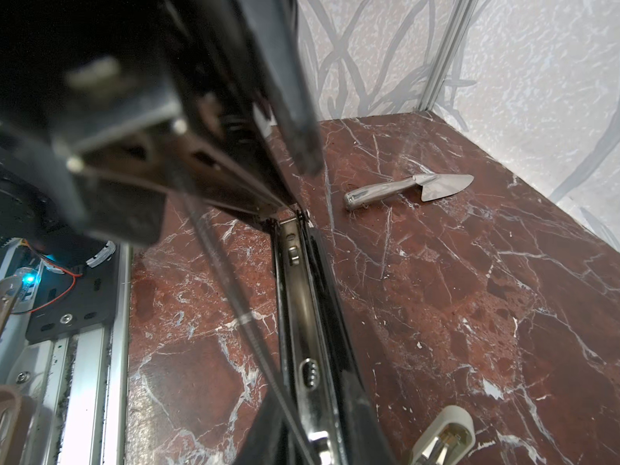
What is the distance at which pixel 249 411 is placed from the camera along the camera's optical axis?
23.9 centimetres

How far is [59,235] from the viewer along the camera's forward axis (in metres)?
0.265

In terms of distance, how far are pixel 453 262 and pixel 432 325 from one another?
0.110m

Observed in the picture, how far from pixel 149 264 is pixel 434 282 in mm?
367

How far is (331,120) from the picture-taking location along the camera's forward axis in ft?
2.023

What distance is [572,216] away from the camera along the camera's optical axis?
0.487 metres

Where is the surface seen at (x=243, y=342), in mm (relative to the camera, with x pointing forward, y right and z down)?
(277, -71, 109)

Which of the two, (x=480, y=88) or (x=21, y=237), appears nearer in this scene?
(x=21, y=237)

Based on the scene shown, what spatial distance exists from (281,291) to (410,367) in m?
0.241

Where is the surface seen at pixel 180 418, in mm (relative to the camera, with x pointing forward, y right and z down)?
(230, -113, 153)

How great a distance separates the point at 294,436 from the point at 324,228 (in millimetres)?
337

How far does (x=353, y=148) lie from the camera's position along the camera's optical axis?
1.803ft

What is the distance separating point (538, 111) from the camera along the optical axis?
529 millimetres

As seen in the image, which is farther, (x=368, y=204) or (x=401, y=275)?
(x=368, y=204)

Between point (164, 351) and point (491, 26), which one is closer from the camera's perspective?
point (164, 351)

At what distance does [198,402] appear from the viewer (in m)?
0.239

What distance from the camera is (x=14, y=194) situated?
20.6cm
